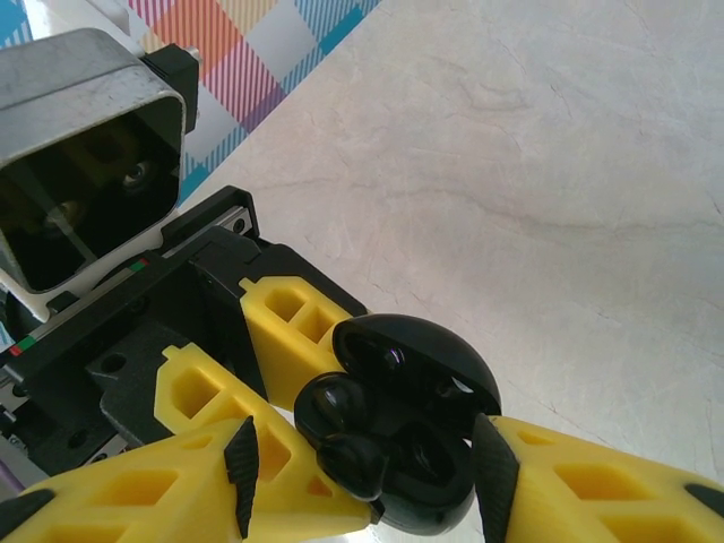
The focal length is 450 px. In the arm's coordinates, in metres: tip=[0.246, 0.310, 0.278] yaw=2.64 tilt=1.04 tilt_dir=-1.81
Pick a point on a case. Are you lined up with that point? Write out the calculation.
Case: at (424, 502)
Going straight down, the gripper lands at: (381, 447)
Offset right in the image ≈ 0.006 m
Offset up in the image ≈ -0.011 m
Image right, in the arm's axes = (cos(yaw), sin(yaw)) = (cos(2.64), sin(2.64)) = (-0.877, 0.481)
Image up, in the arm's axes = (-sin(yaw), cos(yaw)) = (-0.481, -0.877)
Move = offset right × image right + offset up × image up = 0.006 × (-0.877, 0.481) + (-0.011) × (-0.481, -0.877) = (0.000, 0.013) m
Goal = tip + move = (0.246, 0.310) + (0.000, 0.013) = (0.246, 0.323) m
Distance to move = √(0.000² + 0.013²) = 0.013 m
Lined up (within 0.02 m)? 0.013 < 0.02, so yes
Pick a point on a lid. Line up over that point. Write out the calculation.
Lid: at (420, 353)
Going straight down, the gripper lands at: (381, 447)
Offset right in the image ≈ 0.010 m
Offset up in the image ≈ 0.021 m
Image right, in the arm's axes = (cos(yaw), sin(yaw)) = (cos(2.64), sin(2.64)) = (-0.877, 0.481)
Image up, in the arm's axes = (-sin(yaw), cos(yaw)) = (-0.481, -0.877)
Move = offset right × image right + offset up × image up = 0.010 × (-0.877, 0.481) + 0.021 × (-0.481, -0.877) = (-0.019, -0.014) m
Goal = tip + move = (0.246, 0.310) + (-0.019, -0.014) = (0.227, 0.296) m
Distance to move = √((-0.019)² + (-0.014)²) = 0.024 m
Lined up already (within 0.02 m)? 0.024 ≥ 0.02, so no
